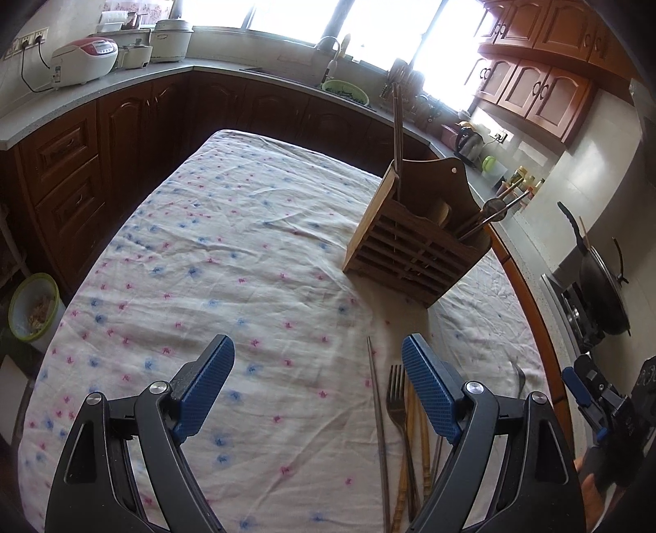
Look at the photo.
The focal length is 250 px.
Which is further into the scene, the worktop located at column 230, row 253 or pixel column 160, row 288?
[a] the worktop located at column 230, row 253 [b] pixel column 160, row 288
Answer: [a]
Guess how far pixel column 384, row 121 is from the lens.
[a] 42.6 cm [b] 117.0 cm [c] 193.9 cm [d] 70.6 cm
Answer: [b]
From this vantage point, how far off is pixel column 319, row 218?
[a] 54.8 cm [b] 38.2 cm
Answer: [b]
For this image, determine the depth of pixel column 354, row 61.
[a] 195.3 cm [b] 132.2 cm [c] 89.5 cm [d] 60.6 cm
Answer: [b]
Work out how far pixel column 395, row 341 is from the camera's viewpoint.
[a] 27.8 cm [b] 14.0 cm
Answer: [a]
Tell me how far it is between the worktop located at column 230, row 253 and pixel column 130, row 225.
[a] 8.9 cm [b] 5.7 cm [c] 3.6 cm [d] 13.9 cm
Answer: [d]
